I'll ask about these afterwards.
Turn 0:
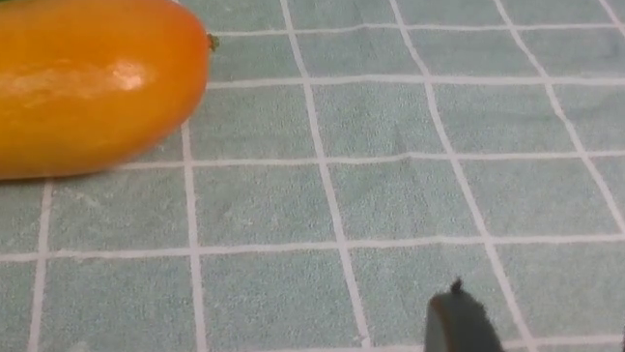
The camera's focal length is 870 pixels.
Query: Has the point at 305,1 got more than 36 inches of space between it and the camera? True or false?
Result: false
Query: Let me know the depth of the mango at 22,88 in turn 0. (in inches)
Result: That's 9.9 inches.
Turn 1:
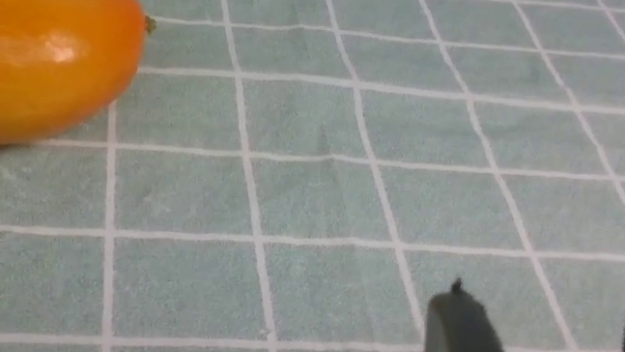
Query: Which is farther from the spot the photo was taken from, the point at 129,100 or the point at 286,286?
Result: The point at 129,100 is deeper.
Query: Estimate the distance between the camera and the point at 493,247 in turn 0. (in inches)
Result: I'd say 11.4 inches.
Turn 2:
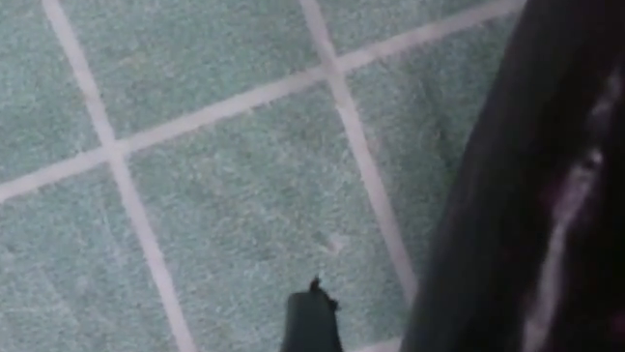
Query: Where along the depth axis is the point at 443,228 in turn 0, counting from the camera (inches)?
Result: The camera is 11.5 inches from the point at 443,228 in turn 0.
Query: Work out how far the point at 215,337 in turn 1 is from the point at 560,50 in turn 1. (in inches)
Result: Roughly 8.9 inches.
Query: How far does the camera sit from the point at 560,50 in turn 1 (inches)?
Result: Roughly 15.8 inches.
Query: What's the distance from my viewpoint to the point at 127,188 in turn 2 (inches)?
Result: I'd estimate 5.9 inches.
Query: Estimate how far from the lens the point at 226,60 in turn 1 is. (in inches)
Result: Approximately 13.5 inches.
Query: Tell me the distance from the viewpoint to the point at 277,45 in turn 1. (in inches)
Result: 14.1 inches.
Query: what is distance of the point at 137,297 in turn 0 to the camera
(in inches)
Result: Around 10.2 inches.
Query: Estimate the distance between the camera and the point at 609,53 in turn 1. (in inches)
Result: Roughly 16.0 inches.
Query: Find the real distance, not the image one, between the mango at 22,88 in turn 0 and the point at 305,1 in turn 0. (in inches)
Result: They're about 6.4 inches apart.
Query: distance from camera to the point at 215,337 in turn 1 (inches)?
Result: Close to 9.9 inches.
